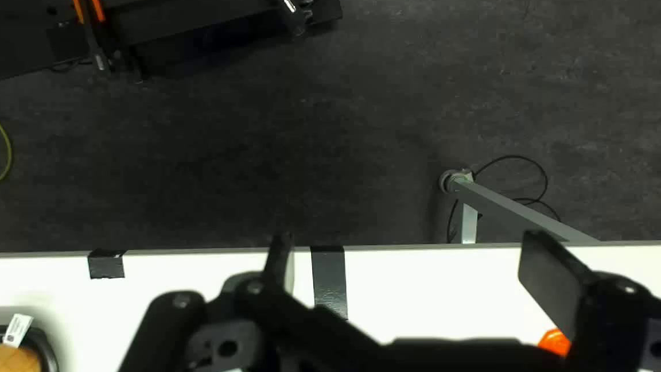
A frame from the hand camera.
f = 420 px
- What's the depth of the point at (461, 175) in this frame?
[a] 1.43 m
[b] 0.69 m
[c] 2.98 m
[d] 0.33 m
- [a]
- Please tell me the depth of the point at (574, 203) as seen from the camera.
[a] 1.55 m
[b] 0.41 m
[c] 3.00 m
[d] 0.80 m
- [a]
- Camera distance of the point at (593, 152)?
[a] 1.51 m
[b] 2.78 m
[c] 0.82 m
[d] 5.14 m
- [a]
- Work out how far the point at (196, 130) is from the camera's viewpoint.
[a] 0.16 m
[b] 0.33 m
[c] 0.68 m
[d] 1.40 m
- [d]
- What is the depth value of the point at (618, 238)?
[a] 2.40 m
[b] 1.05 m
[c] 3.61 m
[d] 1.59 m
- [d]
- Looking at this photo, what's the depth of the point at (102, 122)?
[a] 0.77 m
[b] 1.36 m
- [b]
